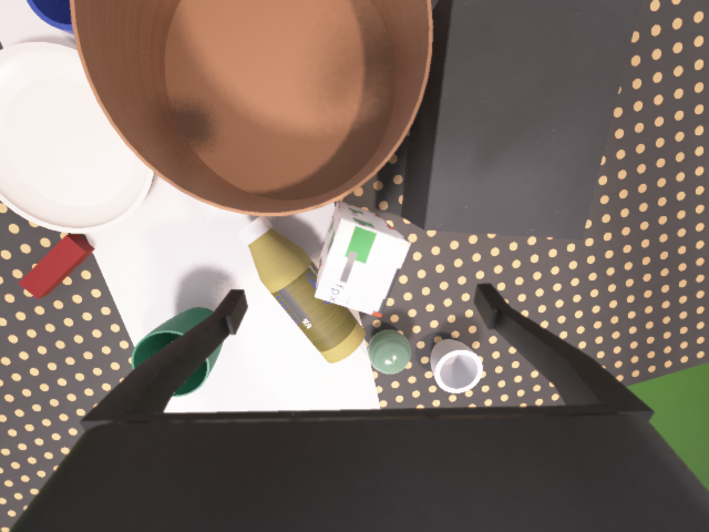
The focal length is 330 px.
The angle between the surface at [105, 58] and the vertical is 0 deg.
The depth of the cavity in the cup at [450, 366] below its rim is 3.3 cm.
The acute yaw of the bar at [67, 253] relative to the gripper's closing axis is 39 deg.
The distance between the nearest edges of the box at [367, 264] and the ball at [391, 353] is 7.4 cm.
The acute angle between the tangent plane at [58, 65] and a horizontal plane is 24 deg.
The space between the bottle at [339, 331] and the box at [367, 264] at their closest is 1.3 cm.
